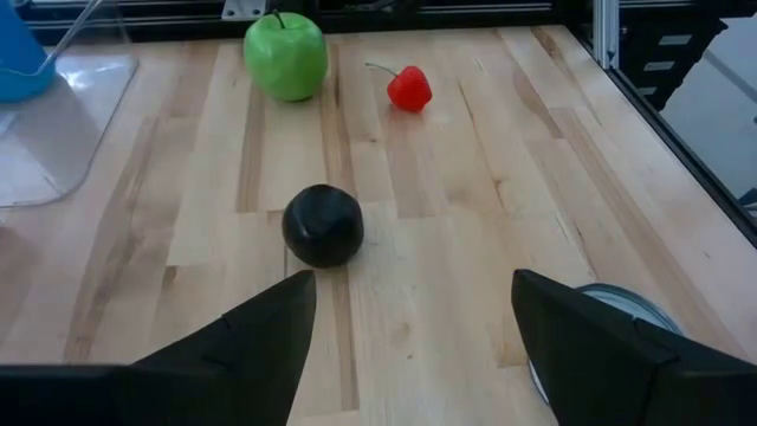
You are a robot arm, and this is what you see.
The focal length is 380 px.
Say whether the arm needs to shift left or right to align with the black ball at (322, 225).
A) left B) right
A

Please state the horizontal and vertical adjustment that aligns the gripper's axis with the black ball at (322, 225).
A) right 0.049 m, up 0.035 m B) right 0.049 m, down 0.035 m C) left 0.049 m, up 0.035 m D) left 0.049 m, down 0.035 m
D

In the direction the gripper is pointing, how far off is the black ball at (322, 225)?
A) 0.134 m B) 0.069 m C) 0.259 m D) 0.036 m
A

